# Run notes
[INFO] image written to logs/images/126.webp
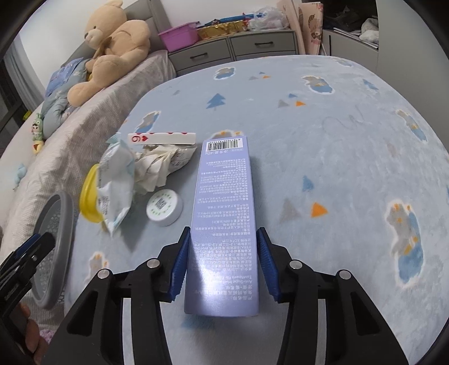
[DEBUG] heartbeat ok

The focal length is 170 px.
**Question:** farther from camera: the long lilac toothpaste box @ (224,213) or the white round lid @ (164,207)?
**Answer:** The white round lid.

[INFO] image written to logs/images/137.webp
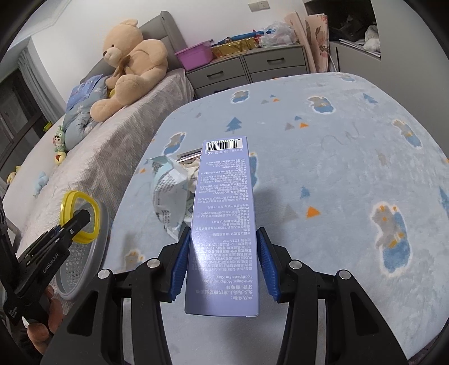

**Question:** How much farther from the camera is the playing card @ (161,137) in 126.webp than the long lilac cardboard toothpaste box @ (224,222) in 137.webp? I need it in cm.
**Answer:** 7.6 cm.

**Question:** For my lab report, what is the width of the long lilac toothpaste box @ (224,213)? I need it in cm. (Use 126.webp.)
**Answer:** 4.3 cm.

